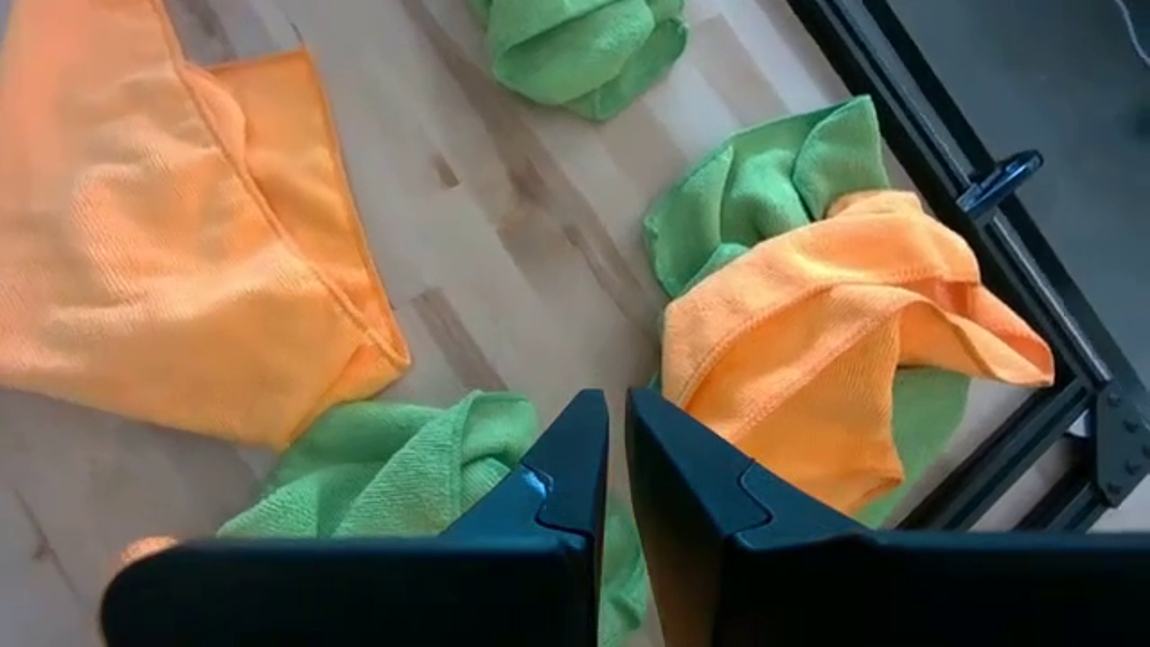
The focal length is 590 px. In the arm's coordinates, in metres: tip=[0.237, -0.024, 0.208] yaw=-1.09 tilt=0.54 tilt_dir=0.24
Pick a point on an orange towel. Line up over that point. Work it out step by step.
Orange towel: pixel (198, 320)
Going straight down, the gripper lands at: (532, 416)
Gap right in the image ≈ -0.162 m
Gap up in the image ≈ 0.043 m
Image right, in the arm's axes = (cos(yaw), sin(yaw)) = (cos(-1.09), sin(-1.09)) = (0.462, -0.887)
Image up, in the arm's axes = (-sin(yaw), cos(yaw)) = (0.887, 0.462)
Move = gap right × image right + gap up × image up = -0.162 × (0.462, -0.887) + 0.043 × (0.887, 0.462) = (-0.037, 0.164) m
Target = tip + move = (0.237, -0.024) + (-0.037, 0.164) = (0.200, 0.140) m
Distance to move = √((-0.037)² + 0.164²) = 0.168 m
Lined up before the move (within 0.02 m)? 0.168 ≥ 0.02, so no
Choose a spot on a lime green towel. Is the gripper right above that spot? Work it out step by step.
Lime green towel: pixel (764, 186)
Going straight down, the gripper lands at: (532, 416)
Gap right in the image ≈ 0.140 m
Gap up in the image ≈ 0.141 m
Image right, in the arm's axes = (cos(yaw), sin(yaw)) = (cos(-1.09), sin(-1.09)) = (0.462, -0.887)
Image up, in the arm's axes = (-sin(yaw), cos(yaw)) = (0.887, 0.462)
Move = gap right × image right + gap up × image up = 0.140 × (0.462, -0.887) + 0.141 × (0.887, 0.462) = (0.190, -0.059) m
Target = tip + move = (0.237, -0.024) + (0.190, -0.059) = (0.427, -0.083) m
Distance to move = √(0.190² + (-0.059)²) = 0.199 m
Lined up (within 0.02 m)? 0.199 ≥ 0.02, so no
